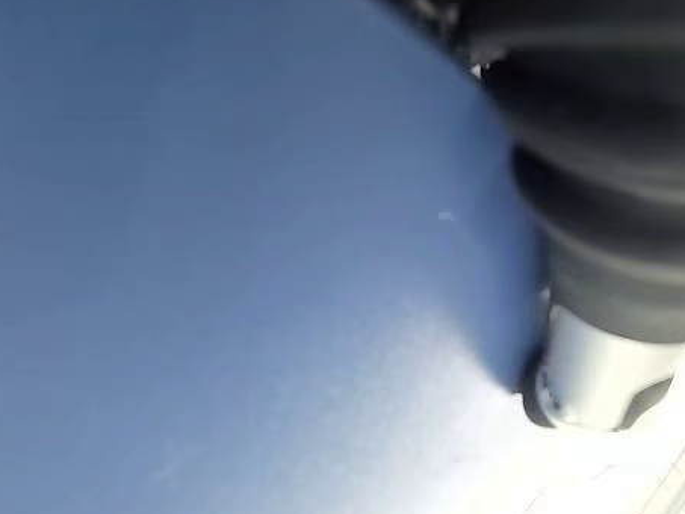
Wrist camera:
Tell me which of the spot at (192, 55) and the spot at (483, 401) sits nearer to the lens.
Going with the spot at (192, 55).
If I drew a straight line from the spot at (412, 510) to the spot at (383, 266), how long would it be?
They're about 64 millimetres apart.
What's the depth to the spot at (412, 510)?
About 101 millimetres from the camera.
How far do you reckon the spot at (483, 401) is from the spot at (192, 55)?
My estimate is 86 millimetres.
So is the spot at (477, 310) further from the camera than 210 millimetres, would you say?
No
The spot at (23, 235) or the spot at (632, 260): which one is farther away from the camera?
That would be the spot at (632, 260).
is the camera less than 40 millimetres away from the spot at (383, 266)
No
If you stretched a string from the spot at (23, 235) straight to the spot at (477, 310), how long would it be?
Roughly 69 millimetres.
